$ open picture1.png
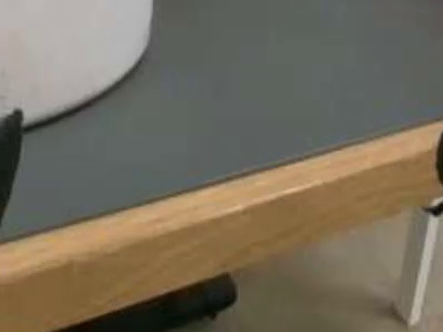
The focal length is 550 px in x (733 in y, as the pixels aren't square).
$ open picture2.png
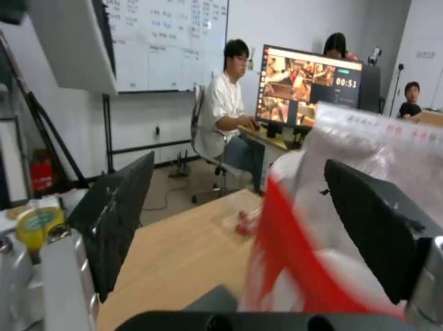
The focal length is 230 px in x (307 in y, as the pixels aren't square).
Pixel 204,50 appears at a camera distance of 3.14 metres.
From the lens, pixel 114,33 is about 2.33 metres away.
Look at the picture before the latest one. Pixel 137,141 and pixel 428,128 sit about 0.14 metres from each other.
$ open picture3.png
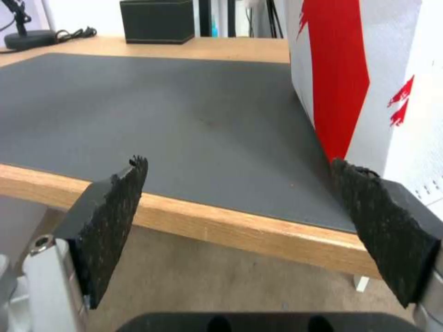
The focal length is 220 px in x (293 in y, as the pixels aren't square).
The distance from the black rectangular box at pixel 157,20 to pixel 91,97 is 0.38 metres.
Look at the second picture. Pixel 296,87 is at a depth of 1.47 metres.
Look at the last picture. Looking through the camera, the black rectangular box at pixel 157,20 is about 0.69 metres away.
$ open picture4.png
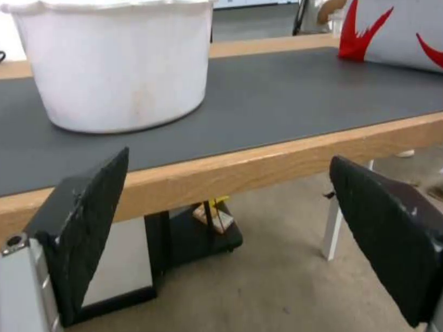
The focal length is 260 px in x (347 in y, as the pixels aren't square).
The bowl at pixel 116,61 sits 0.23 metres from the camera.
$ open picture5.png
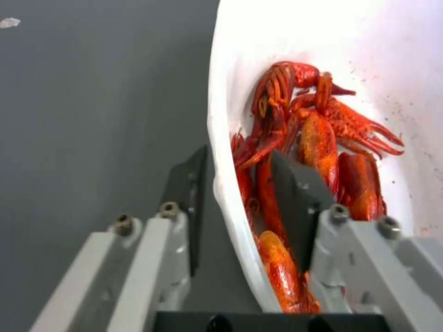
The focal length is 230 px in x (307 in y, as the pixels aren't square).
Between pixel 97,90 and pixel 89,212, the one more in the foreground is pixel 89,212.
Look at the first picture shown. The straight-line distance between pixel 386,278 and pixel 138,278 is 1.26 metres.
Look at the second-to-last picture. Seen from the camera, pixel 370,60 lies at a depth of 0.51 metres.
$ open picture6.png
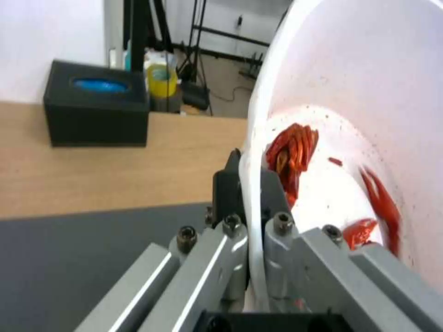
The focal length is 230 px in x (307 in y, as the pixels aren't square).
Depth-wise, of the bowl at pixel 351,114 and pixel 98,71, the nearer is the bowl at pixel 351,114.
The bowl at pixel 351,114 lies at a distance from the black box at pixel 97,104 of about 0.48 metres.
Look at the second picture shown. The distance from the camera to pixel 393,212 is 0.08 metres.
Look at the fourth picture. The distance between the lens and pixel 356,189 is 0.11 metres.
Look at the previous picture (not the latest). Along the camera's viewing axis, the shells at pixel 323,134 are 0.16 metres out.
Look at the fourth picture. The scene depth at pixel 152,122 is 0.28 metres.
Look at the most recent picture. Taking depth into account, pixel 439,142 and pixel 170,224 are 0.43 metres apart.
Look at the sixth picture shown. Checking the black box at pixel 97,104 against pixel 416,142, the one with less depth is pixel 416,142.
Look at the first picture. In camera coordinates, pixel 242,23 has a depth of 0.36 metres.
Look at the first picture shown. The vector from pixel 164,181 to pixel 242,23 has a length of 0.16 metres.
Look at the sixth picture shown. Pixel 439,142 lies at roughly 0.19 metres from the camera.
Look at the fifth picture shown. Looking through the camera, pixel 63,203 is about 0.15 metres away.
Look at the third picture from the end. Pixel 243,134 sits 0.27 metres from the camera.
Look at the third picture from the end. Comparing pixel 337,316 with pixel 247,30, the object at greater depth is pixel 247,30.
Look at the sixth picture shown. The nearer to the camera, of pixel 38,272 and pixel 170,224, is pixel 38,272.
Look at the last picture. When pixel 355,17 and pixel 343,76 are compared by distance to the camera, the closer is pixel 355,17.
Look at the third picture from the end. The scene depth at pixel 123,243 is 0.99 metres.
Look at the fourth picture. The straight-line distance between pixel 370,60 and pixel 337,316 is 0.79 metres.
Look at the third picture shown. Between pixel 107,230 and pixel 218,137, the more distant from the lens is pixel 218,137.
